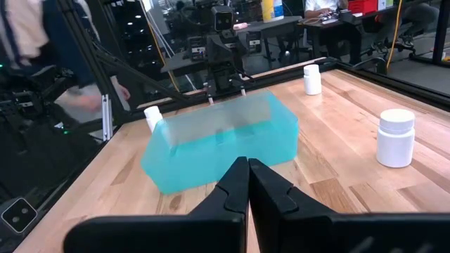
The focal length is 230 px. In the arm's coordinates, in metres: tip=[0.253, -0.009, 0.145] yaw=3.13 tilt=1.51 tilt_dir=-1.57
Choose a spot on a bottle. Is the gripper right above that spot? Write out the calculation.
Bottle: at (396, 129)
Where the gripper would land: below the picture
Gap right in the picture ≈ 0.172 m
Gap up in the picture ≈ 0.157 m
Picture right, in the arm's axes = (cos(yaw), sin(yaw)) = (cos(3.13), sin(3.13)) = (-1.000, 0.012)
Picture up, in the arm's axes = (-sin(yaw), cos(yaw)) = (-0.012, -1.000)
Move = gap right × picture right + gap up × picture up = 0.172 × (-1.000, 0.012) + 0.157 × (-0.012, -1.000) = (-0.174, -0.155) m
Target = tip + move = (0.253, -0.009) + (-0.174, -0.155) = (0.079, -0.164) m
Length of the move = √((-0.174)² + (-0.155)²) = 0.233 m
Lined up (within 0.02 m)? 0.233 ≥ 0.02, so no
